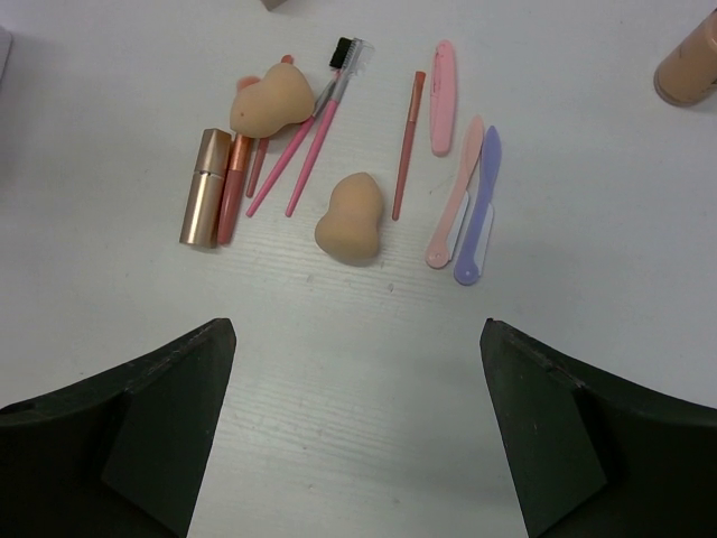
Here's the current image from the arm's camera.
Which side should I shove the rose-gold tube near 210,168 from, right or left, so it slides out of the frame across the closer side edge?
a. right b. left
a
To put a marker next to the rose-gold tube on the side nearest the round tan bottle near 686,77, should it go on the left or right of the rose-gold tube in the photo?
a. right b. left
a
If the gripper's shell got scuffed by the round tan bottle near 686,77, which side, left or right in the camera's view, would the scuff most likely be on?
a. left b. right
b
